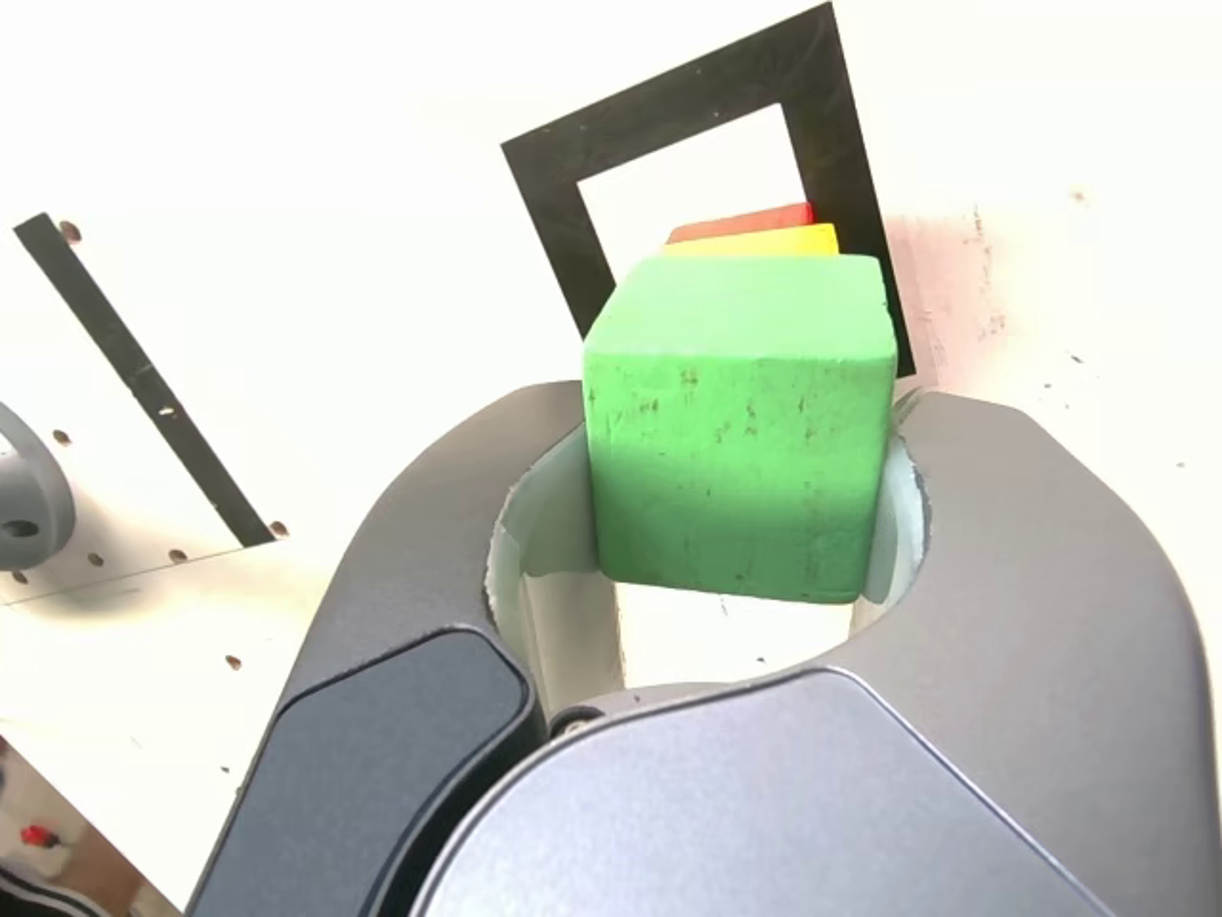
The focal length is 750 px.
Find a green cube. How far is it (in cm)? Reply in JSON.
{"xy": [743, 430], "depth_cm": 9.4}
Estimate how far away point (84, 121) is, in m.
0.246
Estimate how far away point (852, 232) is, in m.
0.213
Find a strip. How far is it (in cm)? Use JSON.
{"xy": [134, 373], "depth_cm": 29.7}
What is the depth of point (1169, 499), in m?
0.231
